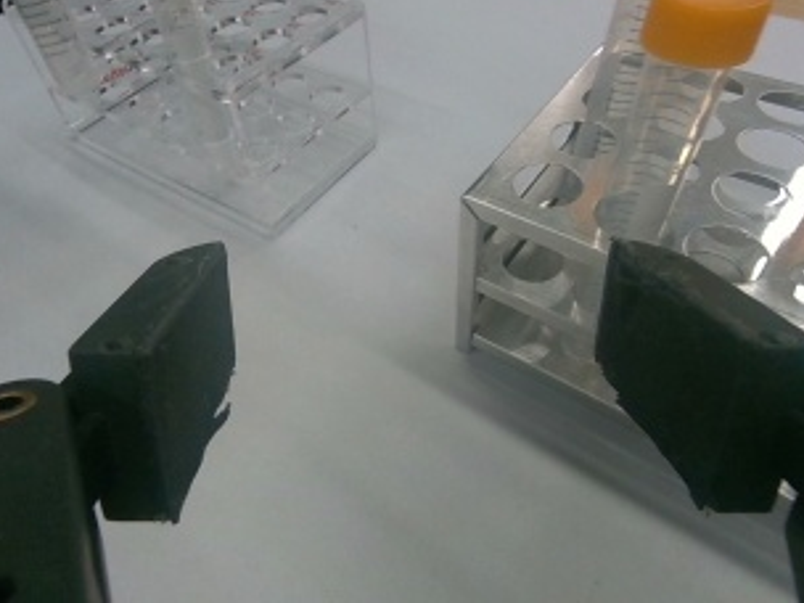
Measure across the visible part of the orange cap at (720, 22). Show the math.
True span ≈ 2.0 cm
Edge pixels: (652, 5), (760, 32)
Apparent span = √((760 − 652)² + (32 − 5)²) = 111 px
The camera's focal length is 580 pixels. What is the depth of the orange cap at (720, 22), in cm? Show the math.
Distance = focal length × true span ÷ apparent span = 580 × 2.0 ÷ 111 = 10.5 cm
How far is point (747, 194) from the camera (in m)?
0.15
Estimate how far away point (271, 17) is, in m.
0.24
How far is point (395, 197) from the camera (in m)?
0.27
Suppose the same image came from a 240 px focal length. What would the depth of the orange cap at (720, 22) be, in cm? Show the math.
Distance = focal length × true span ÷ apparent span = 240 × 2.0 ÷ 111 = 4.3 cm
